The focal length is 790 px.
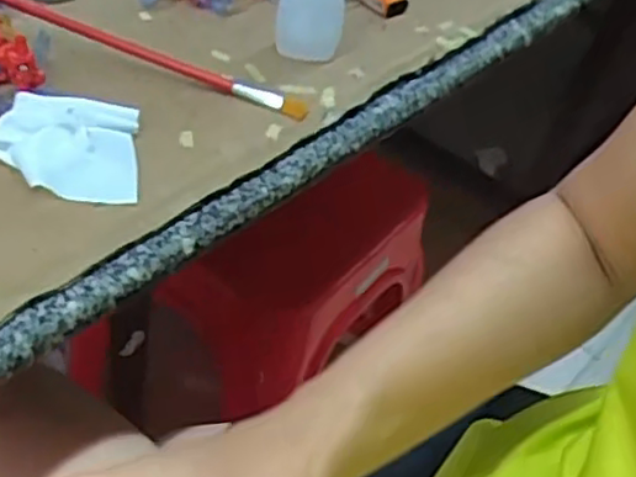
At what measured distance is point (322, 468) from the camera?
248 millimetres

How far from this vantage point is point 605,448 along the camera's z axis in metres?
0.296

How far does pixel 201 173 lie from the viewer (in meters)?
0.469

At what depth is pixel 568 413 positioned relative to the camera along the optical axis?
1.406ft

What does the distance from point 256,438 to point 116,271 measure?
19.2 centimetres

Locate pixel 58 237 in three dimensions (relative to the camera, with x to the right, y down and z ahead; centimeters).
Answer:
(-14.0, -0.1, 41.7)

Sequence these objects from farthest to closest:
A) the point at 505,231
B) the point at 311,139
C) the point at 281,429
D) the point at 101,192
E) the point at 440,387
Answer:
the point at 311,139 > the point at 101,192 > the point at 505,231 > the point at 440,387 > the point at 281,429

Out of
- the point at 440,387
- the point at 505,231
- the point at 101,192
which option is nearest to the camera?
the point at 440,387

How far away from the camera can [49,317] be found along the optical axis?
0.385m

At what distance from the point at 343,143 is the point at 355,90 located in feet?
0.156

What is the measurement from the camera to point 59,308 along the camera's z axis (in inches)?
15.36

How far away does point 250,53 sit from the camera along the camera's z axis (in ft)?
1.851

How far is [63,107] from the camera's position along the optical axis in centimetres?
46.2

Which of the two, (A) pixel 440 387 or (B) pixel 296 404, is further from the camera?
(A) pixel 440 387

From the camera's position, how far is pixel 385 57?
0.585 meters

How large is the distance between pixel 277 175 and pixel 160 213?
85mm

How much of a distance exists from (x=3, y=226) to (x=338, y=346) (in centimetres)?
50.1

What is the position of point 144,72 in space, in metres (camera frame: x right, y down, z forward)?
(-0.118, -0.114, 0.533)

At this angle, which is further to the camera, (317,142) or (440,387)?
(317,142)

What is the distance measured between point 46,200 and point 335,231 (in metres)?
0.411

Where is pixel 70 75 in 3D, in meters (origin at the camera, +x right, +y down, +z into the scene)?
(-0.168, -0.111, 0.525)

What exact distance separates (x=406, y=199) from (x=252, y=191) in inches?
15.99

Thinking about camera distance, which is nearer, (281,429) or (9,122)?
(281,429)
